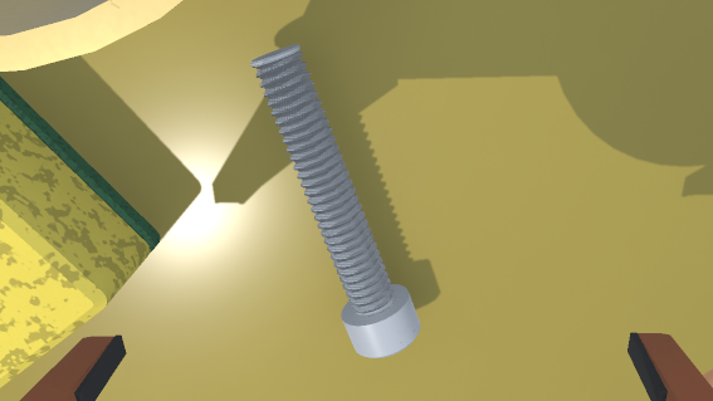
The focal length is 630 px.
Projected onto the approach axis, the distance from the fingertips to the bolt seen at (337, 209) comes to 1 in.
The lateral and vertical move bringing the gripper in line with pixel (140, 399) is 3 in left and 2 in down.
The gap from the gripper tips to pixel (447, 213) is around 2 in.
